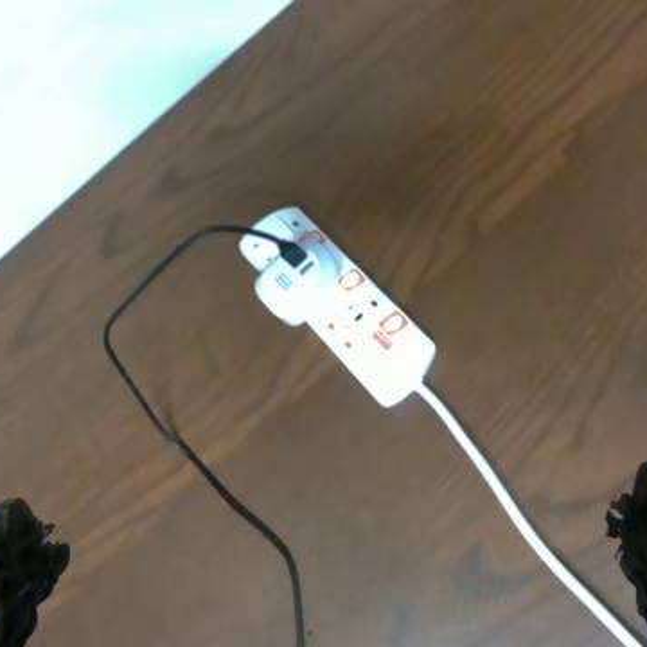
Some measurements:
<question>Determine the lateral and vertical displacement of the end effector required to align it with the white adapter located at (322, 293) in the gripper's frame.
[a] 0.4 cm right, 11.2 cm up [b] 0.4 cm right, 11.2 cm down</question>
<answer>b</answer>
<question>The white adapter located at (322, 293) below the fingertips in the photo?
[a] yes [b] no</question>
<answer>b</answer>
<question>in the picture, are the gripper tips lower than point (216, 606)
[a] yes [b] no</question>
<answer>b</answer>
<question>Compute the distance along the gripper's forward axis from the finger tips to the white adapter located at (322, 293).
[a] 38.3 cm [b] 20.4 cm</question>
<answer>a</answer>
